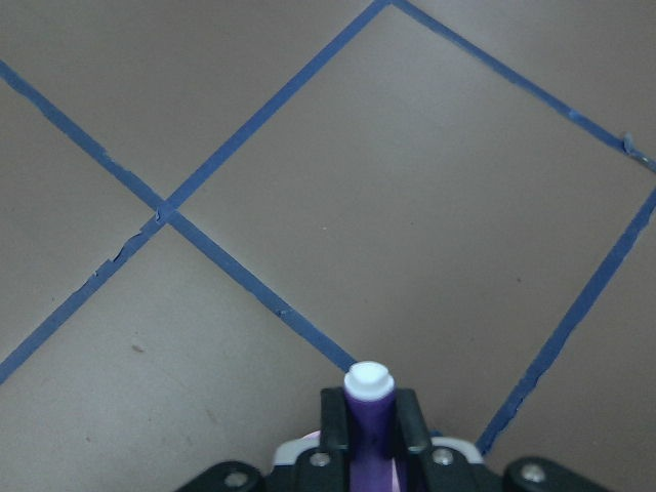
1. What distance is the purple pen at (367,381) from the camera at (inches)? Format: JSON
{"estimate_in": 5.5}
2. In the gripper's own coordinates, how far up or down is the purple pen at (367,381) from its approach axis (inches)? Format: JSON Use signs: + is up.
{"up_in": 0.8}
